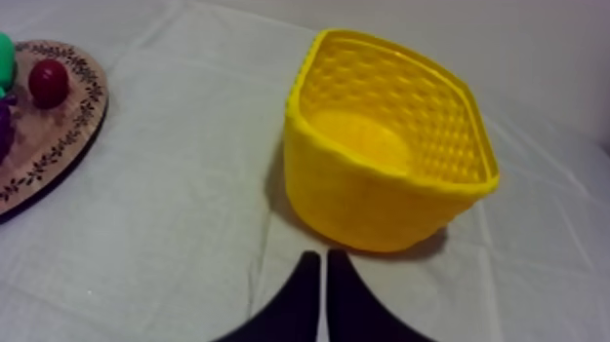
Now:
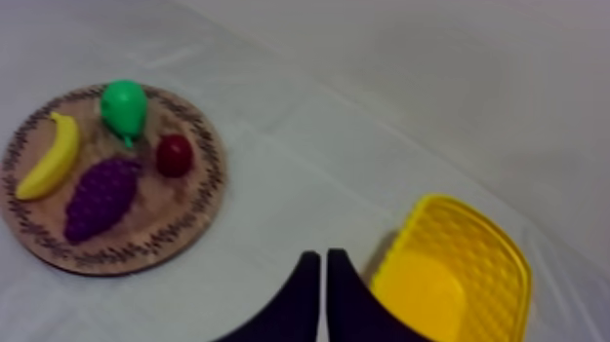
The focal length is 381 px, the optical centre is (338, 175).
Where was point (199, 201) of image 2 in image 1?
[81, 116]
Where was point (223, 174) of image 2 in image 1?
[104, 88]
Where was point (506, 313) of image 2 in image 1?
[457, 135]
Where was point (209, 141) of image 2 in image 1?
[84, 65]
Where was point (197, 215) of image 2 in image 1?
[81, 129]
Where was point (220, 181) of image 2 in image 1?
[101, 94]
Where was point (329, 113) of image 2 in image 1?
[205, 20]
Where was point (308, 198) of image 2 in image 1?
[200, 89]
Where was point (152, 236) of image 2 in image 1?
[35, 164]
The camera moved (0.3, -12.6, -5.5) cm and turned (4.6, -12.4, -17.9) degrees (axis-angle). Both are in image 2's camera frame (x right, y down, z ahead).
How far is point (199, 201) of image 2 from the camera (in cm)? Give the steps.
Match in image 1: (81, 116)
Lens distortion: too large to triangulate
Depth ≈ 41.9 cm
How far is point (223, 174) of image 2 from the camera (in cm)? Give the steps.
Match in image 1: (104, 88)
Lens distortion: too large to triangulate
Depth ≈ 45.4 cm
